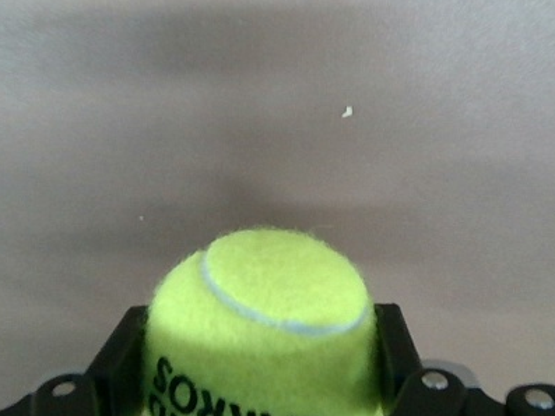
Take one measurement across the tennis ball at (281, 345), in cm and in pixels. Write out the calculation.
Actual span ≈ 5.6 cm
Opposite edges: (146, 345), (375, 345)
Span in pixels = 375 - 146 = 229 px
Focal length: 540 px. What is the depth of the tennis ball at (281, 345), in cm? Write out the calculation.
Depth = focal length × actual span / span in pixels = 540 × 5.6 / 229 = 13.2 cm
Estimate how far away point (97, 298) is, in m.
0.262
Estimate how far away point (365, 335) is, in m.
0.131
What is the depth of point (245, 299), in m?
0.126
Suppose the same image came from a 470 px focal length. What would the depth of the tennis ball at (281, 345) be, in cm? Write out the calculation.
Depth = focal length × actual span / span in pixels = 470 × 5.6 / 229 = 11.5 cm
